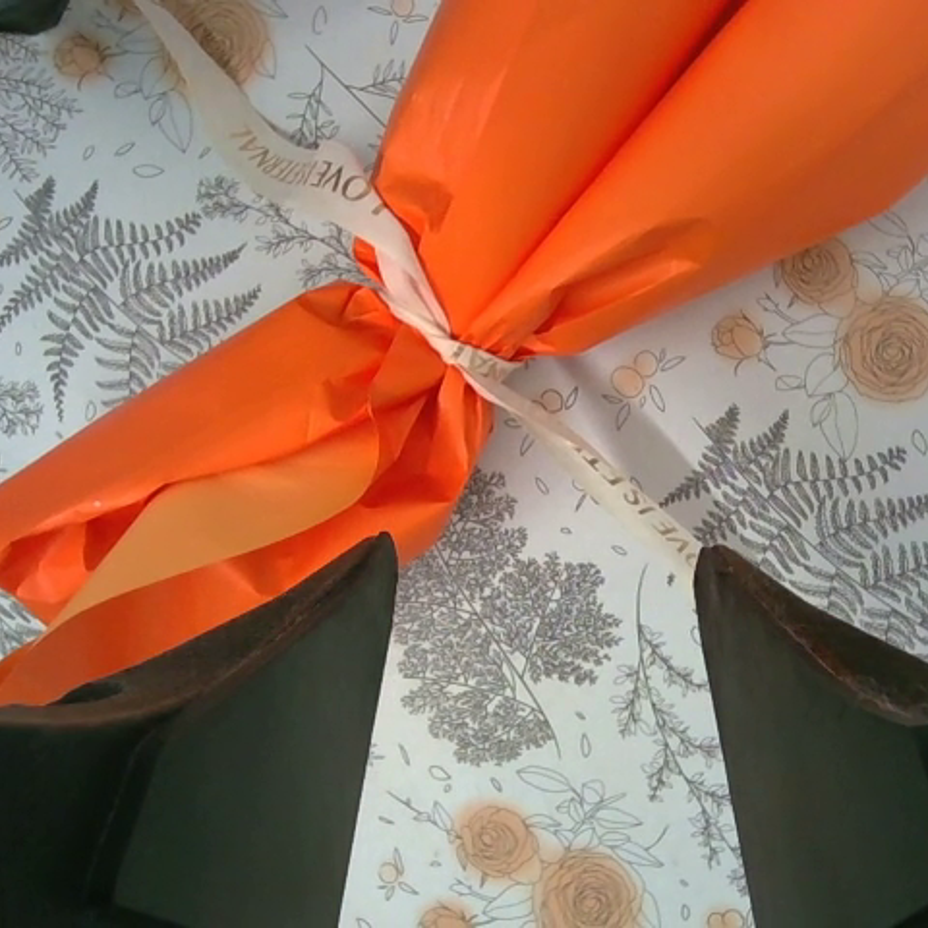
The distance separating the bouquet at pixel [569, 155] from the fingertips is five inches.
